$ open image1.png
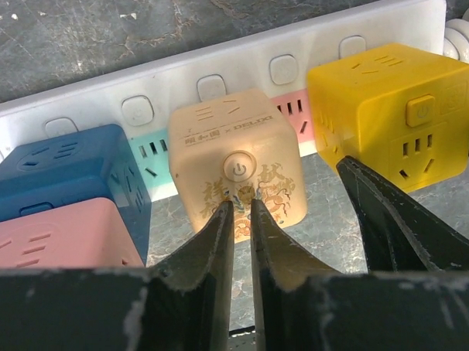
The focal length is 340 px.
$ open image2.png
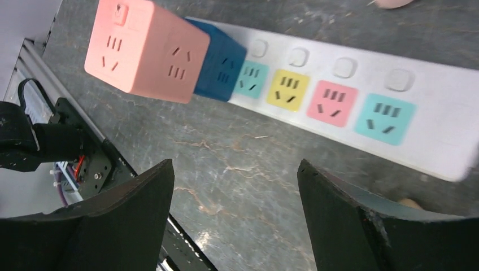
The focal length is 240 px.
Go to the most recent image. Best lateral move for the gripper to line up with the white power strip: right.
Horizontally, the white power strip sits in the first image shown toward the left.
